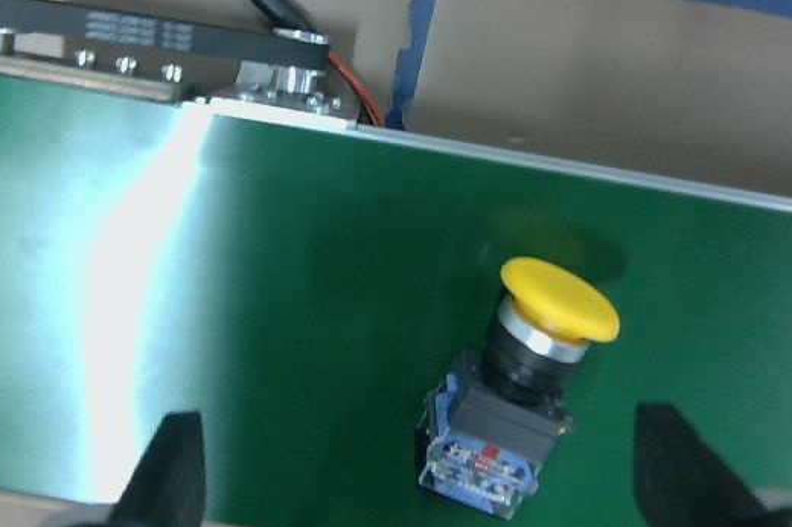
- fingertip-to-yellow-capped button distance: 7.2 cm.
